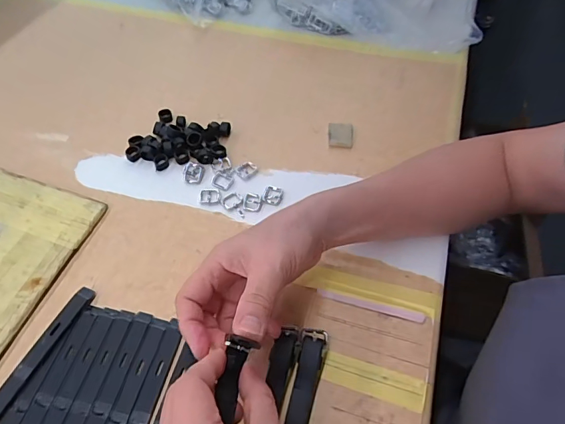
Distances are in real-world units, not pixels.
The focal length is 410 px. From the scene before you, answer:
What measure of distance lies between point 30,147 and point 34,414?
1.048 ft

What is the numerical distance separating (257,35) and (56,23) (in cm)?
34.2

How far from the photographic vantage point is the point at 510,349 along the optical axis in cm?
28.6

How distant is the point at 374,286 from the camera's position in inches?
15.18

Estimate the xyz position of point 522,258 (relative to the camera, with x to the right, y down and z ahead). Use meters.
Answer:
(0.607, 0.118, 1.098)

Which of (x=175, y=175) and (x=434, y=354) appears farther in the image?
(x=175, y=175)

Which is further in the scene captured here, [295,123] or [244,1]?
[244,1]

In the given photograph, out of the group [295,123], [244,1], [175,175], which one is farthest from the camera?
[244,1]

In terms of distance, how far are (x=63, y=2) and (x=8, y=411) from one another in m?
0.67

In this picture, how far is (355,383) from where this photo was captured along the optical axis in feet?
1.09

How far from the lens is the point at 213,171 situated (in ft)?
1.52

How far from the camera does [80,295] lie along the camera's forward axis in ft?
1.20

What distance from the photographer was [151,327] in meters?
0.36

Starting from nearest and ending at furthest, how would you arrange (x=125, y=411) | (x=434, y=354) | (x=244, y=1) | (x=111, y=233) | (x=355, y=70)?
(x=125, y=411)
(x=434, y=354)
(x=111, y=233)
(x=355, y=70)
(x=244, y=1)

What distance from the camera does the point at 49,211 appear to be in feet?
1.38

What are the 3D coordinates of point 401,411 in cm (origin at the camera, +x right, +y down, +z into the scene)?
(8.9, 15.0, 32.1)

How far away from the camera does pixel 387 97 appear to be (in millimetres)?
554

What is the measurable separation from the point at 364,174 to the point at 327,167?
42mm

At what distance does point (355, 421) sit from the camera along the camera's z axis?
0.32 metres

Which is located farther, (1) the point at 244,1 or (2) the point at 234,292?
(1) the point at 244,1

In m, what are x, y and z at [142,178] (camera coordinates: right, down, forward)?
(-0.160, -0.038, 0.458)

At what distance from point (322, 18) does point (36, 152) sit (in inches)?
17.94

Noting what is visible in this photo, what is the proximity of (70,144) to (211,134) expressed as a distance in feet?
0.58
